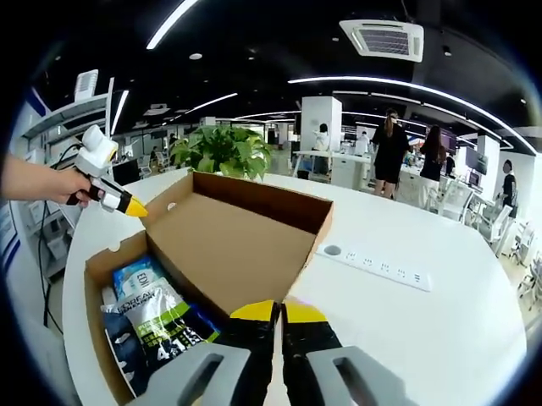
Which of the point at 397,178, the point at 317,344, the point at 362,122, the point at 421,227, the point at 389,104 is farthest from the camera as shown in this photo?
the point at 362,122

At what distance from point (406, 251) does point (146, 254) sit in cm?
61.4

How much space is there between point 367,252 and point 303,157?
159.01 inches

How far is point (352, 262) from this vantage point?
35.5 centimetres

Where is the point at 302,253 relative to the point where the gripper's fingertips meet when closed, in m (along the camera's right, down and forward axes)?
(0.015, -0.017, 0.059)

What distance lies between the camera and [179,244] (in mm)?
232

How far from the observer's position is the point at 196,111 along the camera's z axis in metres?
5.36

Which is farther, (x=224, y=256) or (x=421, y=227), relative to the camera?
(x=421, y=227)

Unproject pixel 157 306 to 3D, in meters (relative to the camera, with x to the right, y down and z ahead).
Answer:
(-0.147, 0.110, 0.164)

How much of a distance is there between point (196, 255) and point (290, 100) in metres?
6.25

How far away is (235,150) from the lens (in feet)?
1.80

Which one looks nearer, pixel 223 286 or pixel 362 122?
pixel 223 286

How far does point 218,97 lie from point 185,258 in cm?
593.8

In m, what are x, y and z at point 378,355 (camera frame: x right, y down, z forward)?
(0.139, 0.189, 0.159)

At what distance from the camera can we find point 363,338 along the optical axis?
7.53 inches

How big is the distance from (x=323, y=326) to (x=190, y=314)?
162mm

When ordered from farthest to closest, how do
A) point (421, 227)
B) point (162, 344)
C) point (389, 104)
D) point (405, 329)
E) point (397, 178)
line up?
point (389, 104) > point (397, 178) > point (421, 227) > point (405, 329) > point (162, 344)

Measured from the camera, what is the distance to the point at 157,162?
4.42 metres

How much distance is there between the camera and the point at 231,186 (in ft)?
0.88

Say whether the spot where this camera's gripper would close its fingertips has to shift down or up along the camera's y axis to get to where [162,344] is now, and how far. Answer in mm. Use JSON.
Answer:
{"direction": "down", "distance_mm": 73}

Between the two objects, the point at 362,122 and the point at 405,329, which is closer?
the point at 405,329

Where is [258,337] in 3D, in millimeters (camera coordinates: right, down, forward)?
(-8, 53, 66)

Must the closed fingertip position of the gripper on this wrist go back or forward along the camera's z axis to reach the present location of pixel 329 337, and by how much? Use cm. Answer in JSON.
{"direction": "back", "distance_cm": 6.3}

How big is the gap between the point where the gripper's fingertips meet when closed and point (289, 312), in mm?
37

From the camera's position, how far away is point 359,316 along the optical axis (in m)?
0.23

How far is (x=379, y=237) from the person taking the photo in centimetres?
44.9

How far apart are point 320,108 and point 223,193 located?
5716 millimetres
